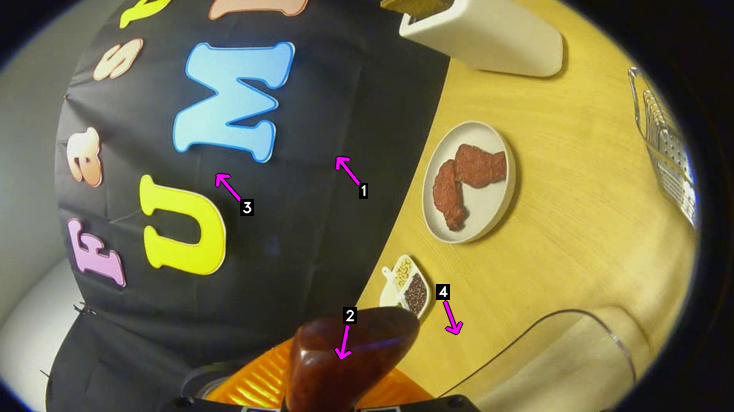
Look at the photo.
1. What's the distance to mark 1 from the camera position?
23.8 inches.
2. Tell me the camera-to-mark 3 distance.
21.8 inches.
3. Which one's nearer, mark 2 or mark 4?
Mark 2.
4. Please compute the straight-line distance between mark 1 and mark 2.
23.1 inches.
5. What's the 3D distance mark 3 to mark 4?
25.7 inches.
